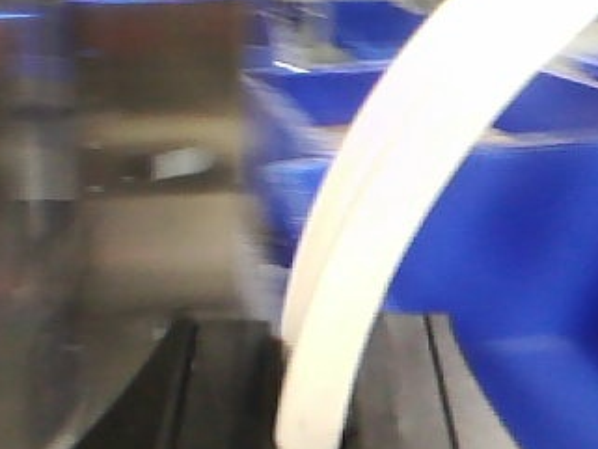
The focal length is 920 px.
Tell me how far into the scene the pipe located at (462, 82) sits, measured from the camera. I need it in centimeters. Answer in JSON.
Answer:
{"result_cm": 9.6}
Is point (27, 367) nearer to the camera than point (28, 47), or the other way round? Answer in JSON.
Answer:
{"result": "point (28, 47)"}
